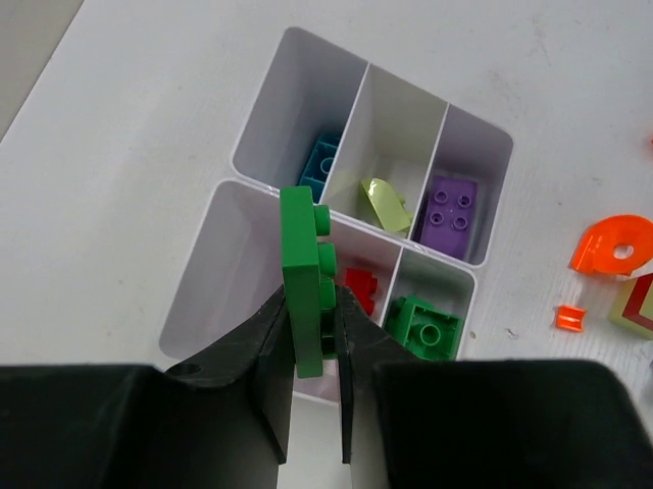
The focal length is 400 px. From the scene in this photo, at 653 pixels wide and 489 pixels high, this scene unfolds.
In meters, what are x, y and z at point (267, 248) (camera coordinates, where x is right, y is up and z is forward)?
(-0.044, 0.002, 0.286)

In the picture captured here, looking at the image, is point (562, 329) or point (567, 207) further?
point (567, 207)

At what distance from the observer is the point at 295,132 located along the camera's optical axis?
0.273 meters

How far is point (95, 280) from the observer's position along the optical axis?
1.151ft

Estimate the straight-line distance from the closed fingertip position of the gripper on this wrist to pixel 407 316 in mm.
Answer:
119

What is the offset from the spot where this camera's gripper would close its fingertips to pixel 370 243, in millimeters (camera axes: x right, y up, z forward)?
(31, 20, 90)

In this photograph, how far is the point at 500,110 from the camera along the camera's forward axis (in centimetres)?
33.4

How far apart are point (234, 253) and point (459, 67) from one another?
0.857 ft

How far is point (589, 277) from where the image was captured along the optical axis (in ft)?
0.964

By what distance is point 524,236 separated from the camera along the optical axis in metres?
0.307

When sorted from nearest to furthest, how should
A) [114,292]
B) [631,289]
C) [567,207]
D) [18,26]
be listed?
[631,289] → [567,207] → [114,292] → [18,26]

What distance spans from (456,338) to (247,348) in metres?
0.183

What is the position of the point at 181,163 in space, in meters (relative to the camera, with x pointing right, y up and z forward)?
(-0.137, 0.080, 0.367)

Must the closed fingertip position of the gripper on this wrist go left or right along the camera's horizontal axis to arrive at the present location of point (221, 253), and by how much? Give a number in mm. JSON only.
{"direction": "left", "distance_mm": 54}

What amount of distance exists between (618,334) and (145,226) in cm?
38.8

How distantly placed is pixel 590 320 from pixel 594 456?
311 mm

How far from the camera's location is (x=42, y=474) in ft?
0.094

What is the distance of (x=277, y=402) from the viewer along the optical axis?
0.090 meters

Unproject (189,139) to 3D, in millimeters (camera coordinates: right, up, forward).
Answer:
(-131, 104, 372)

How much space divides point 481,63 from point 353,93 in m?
0.156

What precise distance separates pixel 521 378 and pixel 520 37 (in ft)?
1.320

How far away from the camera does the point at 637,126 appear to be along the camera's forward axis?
315 millimetres

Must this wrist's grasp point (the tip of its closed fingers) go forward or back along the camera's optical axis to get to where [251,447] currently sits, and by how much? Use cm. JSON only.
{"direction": "back", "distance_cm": 8.4}

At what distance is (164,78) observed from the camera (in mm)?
392

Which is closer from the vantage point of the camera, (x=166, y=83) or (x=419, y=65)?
(x=419, y=65)

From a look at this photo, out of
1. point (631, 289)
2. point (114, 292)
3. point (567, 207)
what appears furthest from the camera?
point (114, 292)

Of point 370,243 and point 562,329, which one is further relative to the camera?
point 562,329
